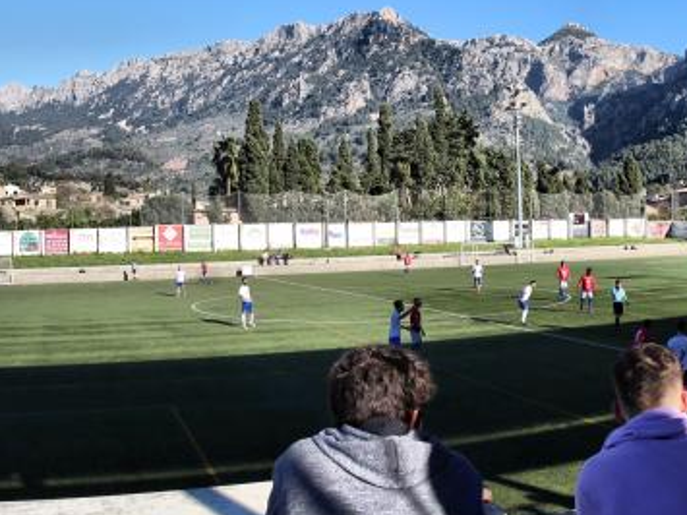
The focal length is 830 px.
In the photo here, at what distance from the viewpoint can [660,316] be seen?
27299 millimetres

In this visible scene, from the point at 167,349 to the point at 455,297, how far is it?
53.4ft

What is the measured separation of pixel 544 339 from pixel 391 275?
92.0 feet

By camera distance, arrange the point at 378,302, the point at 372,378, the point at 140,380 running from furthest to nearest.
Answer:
the point at 378,302 > the point at 140,380 > the point at 372,378

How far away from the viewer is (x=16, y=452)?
41.3ft

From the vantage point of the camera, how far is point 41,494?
10506mm

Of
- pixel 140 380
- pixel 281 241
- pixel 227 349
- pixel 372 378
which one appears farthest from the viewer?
pixel 281 241

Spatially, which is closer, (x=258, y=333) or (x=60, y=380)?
(x=60, y=380)

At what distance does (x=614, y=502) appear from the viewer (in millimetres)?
2718

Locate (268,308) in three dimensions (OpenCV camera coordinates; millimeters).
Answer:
(-2887, 1979, 32718)

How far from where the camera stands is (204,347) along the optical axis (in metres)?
22.8

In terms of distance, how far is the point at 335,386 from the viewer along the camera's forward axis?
301 cm

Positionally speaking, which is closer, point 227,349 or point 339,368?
point 339,368

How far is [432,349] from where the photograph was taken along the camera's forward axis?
21650 mm

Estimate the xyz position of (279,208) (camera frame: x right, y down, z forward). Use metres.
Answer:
(-4.95, -3.89, 66.01)

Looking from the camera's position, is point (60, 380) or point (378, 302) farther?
point (378, 302)

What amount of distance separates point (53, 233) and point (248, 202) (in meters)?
14.0

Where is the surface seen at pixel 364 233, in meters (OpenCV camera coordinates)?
(1.79, -1.99, 68.42)

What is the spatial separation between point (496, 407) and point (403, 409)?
38.7 ft

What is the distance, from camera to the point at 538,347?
21.3 metres

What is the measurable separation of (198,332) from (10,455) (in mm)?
13695

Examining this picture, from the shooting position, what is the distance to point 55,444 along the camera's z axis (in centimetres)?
1295

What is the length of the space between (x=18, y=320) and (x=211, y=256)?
29.9 metres
